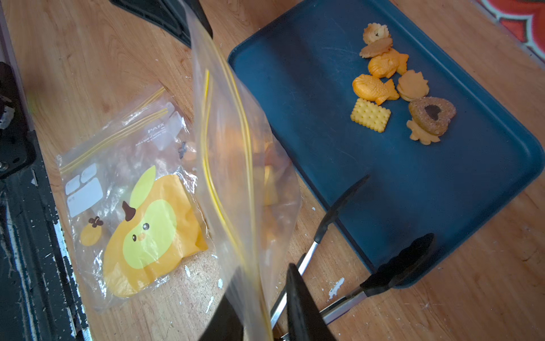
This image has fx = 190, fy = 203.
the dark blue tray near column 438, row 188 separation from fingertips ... 10.7 inches
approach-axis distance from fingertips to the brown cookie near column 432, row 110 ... 7.4 inches
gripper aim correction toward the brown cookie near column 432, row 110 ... 8.3 inches to the right and 1.5 inches up
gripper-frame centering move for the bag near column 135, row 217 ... 6.3 inches to the left and 2.6 inches down
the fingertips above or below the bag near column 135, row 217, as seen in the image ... below
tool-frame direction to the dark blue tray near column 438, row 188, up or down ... down
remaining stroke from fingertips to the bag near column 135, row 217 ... 4.5 inches
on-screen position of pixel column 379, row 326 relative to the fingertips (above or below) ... below
